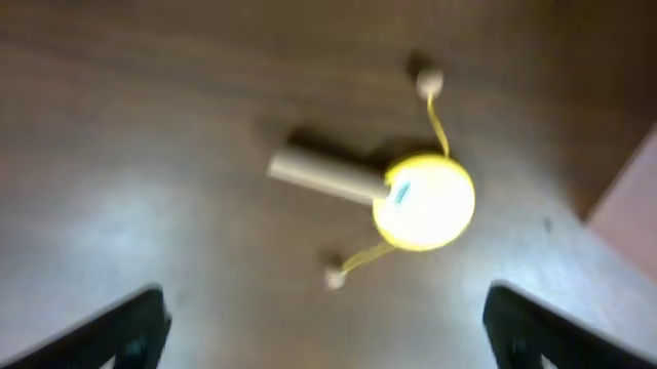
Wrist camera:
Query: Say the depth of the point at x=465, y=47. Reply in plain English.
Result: The depth of the point at x=465, y=47 is 5.7 in.
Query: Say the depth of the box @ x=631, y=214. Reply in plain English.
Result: The depth of the box @ x=631, y=214 is 6.5 in.
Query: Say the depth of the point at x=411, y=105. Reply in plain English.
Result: The depth of the point at x=411, y=105 is 6.1 in.
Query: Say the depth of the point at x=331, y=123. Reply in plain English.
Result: The depth of the point at x=331, y=123 is 6.3 in.
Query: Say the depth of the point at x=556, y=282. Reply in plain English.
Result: The depth of the point at x=556, y=282 is 7.2 in.
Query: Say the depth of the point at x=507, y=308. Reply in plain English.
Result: The depth of the point at x=507, y=308 is 3.3 in.
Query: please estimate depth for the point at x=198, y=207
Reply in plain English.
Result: The depth of the point at x=198, y=207 is 7.3 in.
